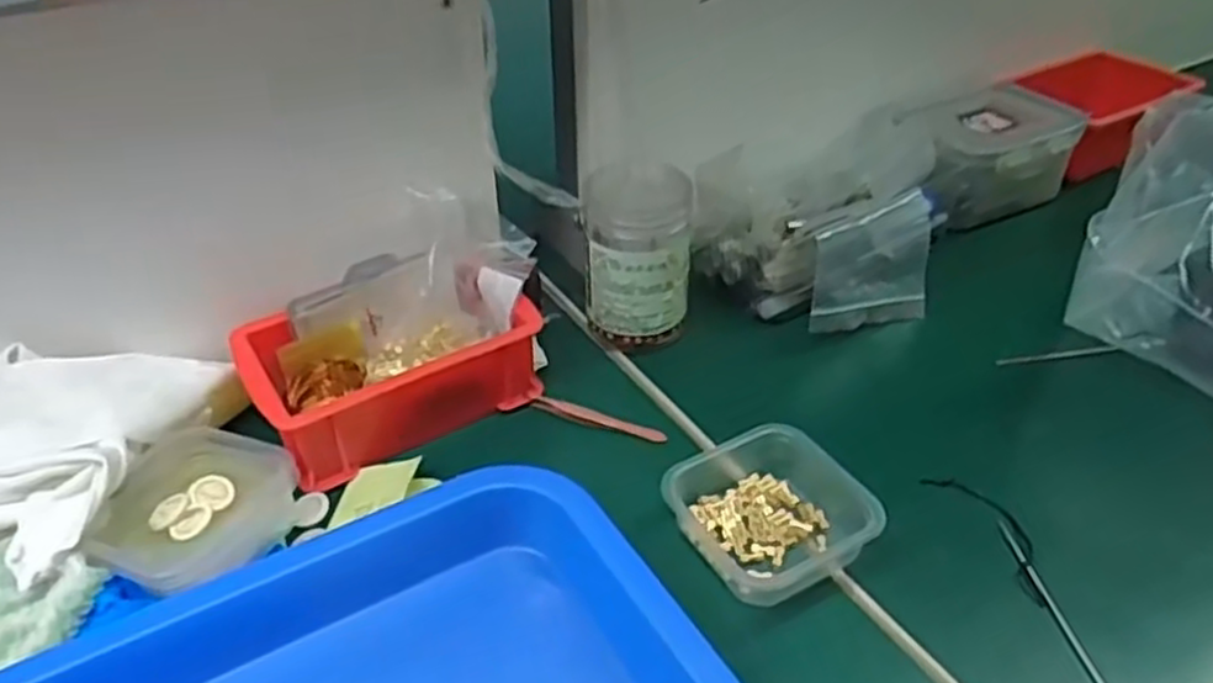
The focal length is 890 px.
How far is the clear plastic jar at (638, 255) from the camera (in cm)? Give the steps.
Edge pixels: (636, 161), (636, 346)
Physical span ≈ 11.2 cm
Span in pixels = 346 − 161 = 185 px
Distance = focal length × physical span / span in pixels = 890 × 11.2 / 185 = 53.9 cm
